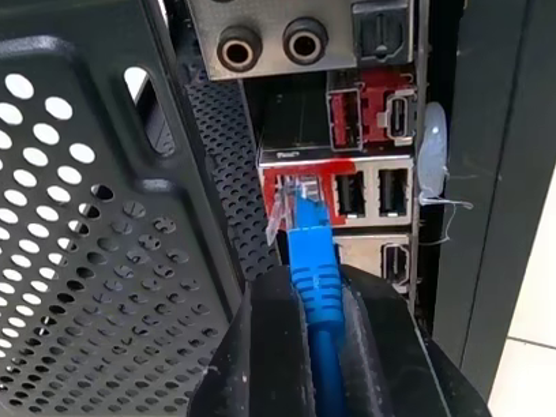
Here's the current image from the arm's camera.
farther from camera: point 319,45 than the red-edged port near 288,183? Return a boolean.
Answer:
False
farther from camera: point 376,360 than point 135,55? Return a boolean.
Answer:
False
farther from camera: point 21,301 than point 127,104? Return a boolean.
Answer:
True
